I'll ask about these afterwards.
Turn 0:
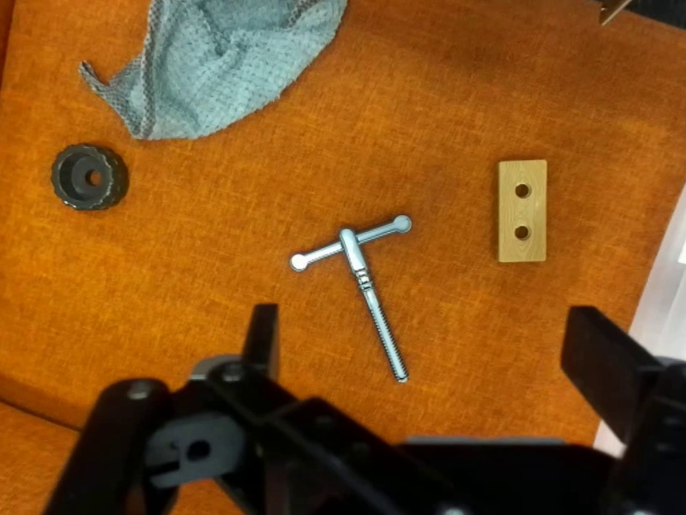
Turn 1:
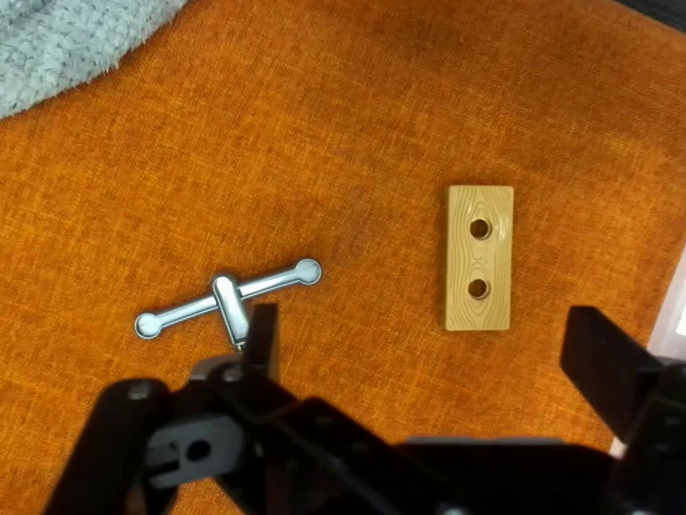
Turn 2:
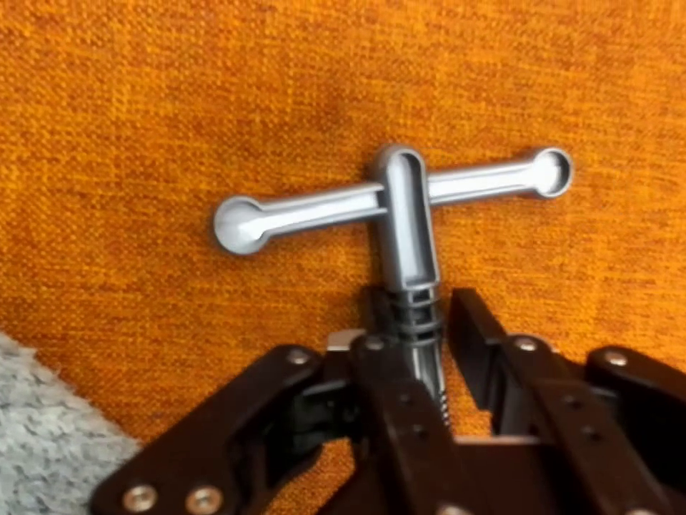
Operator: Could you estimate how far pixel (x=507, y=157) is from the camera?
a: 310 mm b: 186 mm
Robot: b
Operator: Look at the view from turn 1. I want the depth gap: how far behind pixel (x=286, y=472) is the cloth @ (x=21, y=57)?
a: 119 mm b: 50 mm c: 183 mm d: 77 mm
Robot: c
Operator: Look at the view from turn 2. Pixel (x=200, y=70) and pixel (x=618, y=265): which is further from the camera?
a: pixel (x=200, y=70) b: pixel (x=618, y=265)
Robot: b
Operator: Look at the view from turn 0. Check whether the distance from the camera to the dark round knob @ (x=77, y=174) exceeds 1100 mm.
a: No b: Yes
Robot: a
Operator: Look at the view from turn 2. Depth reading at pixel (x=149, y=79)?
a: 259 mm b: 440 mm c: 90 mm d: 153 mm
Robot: d
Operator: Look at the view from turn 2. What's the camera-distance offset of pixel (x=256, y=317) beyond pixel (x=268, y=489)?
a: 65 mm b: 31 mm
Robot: a
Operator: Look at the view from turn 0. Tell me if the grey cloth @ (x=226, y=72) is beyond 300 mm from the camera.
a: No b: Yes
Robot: b
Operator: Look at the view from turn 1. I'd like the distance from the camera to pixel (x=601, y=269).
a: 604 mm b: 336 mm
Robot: b
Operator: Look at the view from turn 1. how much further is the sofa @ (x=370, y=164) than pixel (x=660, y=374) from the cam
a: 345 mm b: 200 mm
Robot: b
